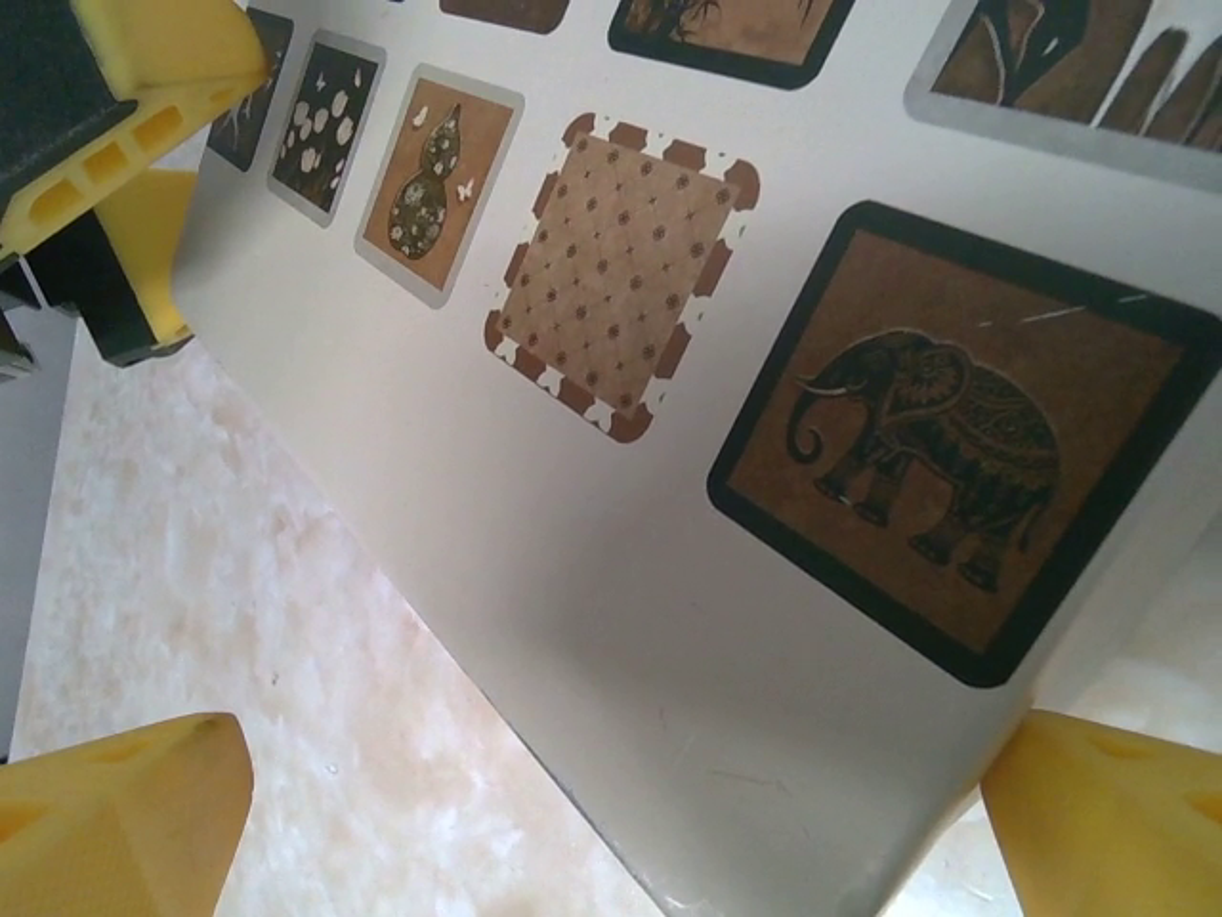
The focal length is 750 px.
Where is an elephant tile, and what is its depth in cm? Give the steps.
Pixel: (936, 449)
Edges: (833, 590), (1051, 262)
Apparent size = sqrt((1051 - 833)**2 + (590 - 262)**2) = 394 px
Actual size ~ 3.7 cm
Depth = focal length * actual size / apparent size = 750 * 3.7 / 394 = 7.0 cm
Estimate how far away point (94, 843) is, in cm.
6.7
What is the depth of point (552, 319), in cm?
11.1
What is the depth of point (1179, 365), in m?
0.061
